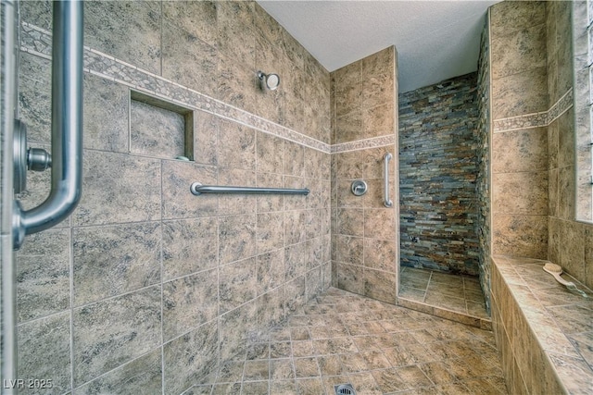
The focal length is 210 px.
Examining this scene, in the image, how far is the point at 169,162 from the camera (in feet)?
3.02

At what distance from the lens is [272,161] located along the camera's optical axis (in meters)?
1.45

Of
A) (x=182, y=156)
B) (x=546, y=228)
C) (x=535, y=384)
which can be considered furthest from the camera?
(x=546, y=228)

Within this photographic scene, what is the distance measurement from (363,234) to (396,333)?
2.50 ft

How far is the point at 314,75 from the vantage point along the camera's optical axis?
190cm

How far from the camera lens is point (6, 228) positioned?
0.79 ft

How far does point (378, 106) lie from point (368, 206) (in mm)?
879

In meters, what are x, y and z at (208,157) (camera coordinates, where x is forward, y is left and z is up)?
(1.07, 0.45, 0.20)

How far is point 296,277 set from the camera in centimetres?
163

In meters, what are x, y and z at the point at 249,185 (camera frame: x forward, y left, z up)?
(1.28, 0.29, 0.07)

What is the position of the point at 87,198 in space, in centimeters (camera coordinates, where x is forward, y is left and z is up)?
(71, 71, 0)

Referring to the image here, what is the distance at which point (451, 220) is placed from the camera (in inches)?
91.4

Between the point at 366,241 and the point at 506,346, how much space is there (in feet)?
3.29

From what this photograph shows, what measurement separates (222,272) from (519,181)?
1868mm

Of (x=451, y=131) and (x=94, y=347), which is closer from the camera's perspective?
(x=94, y=347)

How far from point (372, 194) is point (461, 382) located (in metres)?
1.25

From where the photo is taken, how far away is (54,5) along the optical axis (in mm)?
269

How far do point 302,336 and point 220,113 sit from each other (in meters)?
1.45

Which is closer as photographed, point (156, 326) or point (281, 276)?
point (156, 326)

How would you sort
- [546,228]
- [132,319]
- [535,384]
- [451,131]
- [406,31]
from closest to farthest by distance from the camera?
[535,384]
[132,319]
[546,228]
[406,31]
[451,131]

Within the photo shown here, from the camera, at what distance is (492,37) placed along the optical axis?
1379 millimetres

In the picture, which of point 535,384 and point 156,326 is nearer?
point 535,384

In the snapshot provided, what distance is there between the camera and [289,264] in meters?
1.58
